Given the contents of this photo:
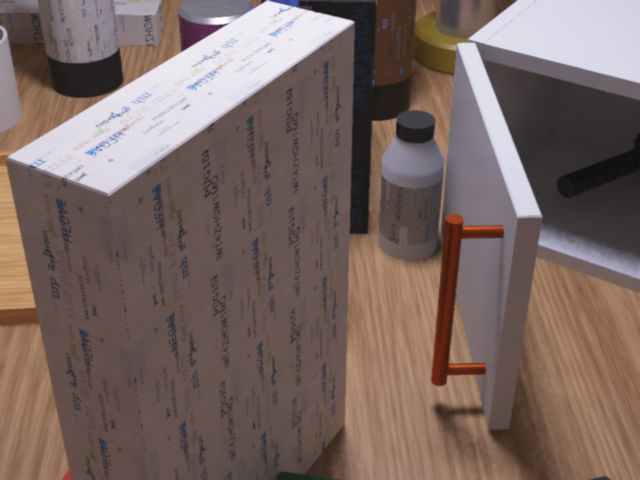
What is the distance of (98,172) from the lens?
387mm

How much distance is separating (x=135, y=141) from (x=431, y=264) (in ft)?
1.468

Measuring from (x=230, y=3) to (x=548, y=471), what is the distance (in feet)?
1.838

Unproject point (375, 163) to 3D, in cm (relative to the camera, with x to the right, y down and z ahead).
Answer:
(5.2, -7.2, 94.8)

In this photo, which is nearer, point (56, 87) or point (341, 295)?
point (341, 295)

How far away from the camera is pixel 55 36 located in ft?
3.347

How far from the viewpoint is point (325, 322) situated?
59.1cm

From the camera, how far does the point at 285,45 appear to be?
483mm

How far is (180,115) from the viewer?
16.74 inches

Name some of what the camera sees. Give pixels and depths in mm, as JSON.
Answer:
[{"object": "box", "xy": [200, 256], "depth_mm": 446}, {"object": "bottle", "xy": [411, 189], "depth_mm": 783}]

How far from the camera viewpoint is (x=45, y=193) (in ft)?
1.295

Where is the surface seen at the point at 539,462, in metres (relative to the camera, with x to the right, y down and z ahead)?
(0.141, 0.143, 0.645)

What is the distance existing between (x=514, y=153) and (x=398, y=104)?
1.317 ft

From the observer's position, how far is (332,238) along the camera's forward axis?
564 mm

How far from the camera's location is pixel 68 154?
398 mm

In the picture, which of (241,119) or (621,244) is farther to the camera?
(621,244)

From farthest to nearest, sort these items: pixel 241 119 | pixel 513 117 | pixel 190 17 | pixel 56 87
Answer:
pixel 56 87, pixel 190 17, pixel 513 117, pixel 241 119

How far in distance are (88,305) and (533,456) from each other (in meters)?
0.348
